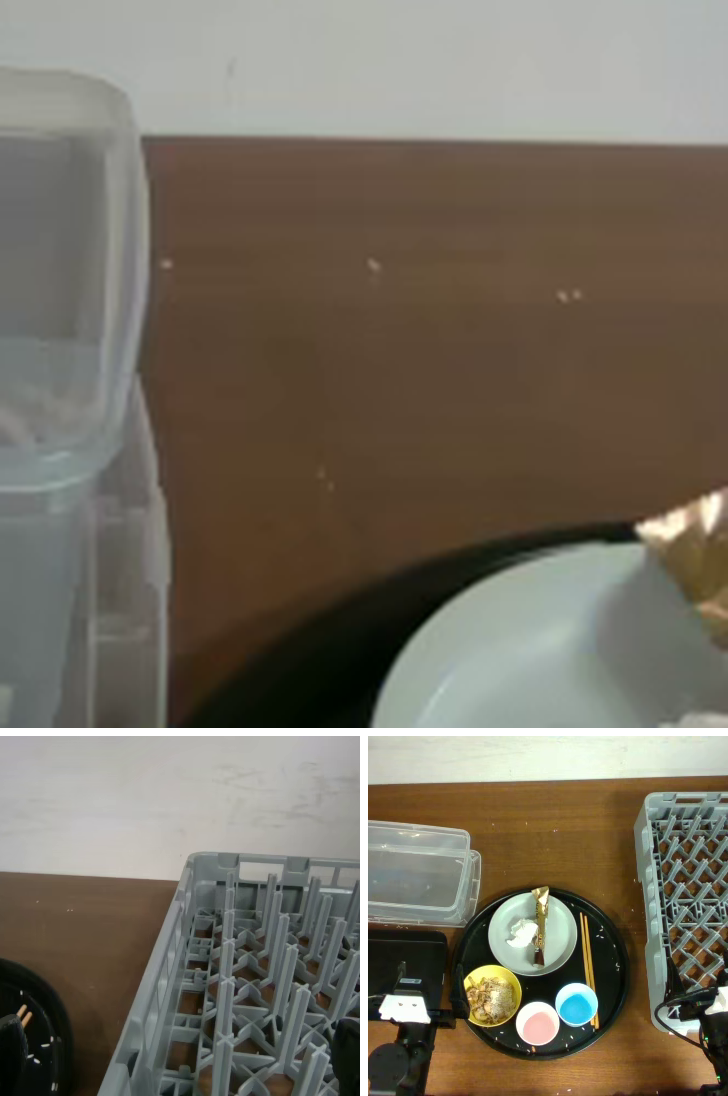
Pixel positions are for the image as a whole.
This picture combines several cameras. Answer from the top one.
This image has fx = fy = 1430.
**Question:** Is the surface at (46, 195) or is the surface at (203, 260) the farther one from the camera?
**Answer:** the surface at (203, 260)

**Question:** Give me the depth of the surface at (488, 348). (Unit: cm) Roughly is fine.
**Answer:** around 51 cm

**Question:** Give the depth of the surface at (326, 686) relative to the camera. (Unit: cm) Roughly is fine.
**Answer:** around 33 cm

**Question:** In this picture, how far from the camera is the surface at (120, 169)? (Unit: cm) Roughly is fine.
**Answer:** around 36 cm

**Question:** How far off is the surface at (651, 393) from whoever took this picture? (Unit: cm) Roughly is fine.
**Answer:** around 50 cm

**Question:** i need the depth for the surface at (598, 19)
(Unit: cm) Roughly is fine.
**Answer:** around 65 cm

